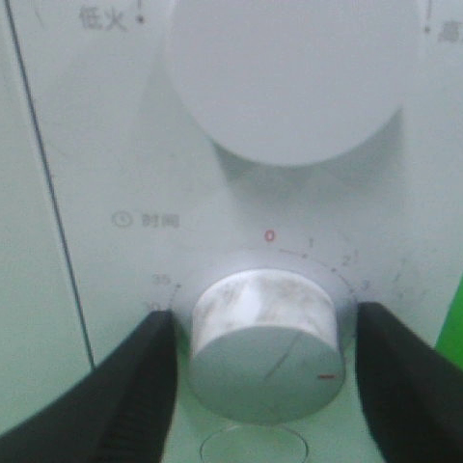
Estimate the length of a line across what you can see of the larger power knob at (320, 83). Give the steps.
True span ≈ 3.6 cm
Edges: (174, 83), (414, 83)
Span in pixels = 414 - 174 = 240 px
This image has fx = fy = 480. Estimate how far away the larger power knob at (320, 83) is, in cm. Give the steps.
Distance from the camera = focal length · true span / span in pixels = 480 · 3.6 / 240 = 7.2 cm
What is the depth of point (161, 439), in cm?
10.2
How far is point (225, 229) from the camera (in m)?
0.107
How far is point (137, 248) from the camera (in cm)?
11.0
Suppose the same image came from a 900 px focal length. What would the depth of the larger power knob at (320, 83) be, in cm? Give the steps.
Distance from the camera = focal length · true span / span in pixels = 900 · 3.6 / 240 = 13.5 cm
